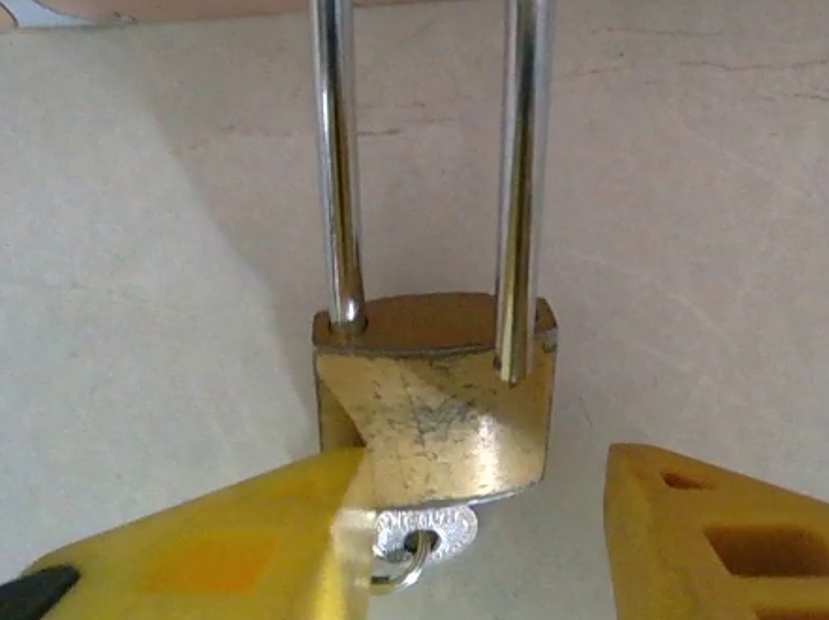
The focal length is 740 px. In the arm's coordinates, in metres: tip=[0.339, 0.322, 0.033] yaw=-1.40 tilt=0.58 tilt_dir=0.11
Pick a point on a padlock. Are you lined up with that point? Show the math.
Padlock: pixel (433, 421)
Where the gripper would land: (488, 487)
Error right in the image ≈ -0.007 m
Error up in the image ≈ 0.008 m
Image right, in the arm's axes = (cos(yaw), sin(yaw)) = (cos(-1.40), sin(-1.40)) = (0.170, -0.985)
Image up, in the arm's axes = (-sin(yaw), cos(yaw)) = (0.985, 0.170)
Move = error right * image right + error up * image up = -0.007 * (0.170, -0.985) + 0.008 * (0.985, 0.170) = (0.007, 0.008) m
Target = tip + move = (0.339, 0.322) + (0.007, 0.008) = (0.346, 0.330) m
Distance to move = sqrt(0.007^2 + 0.008^2) = 0.011 m
Lined up (within 0.02 m)? 0.011 < 0.02, so yes
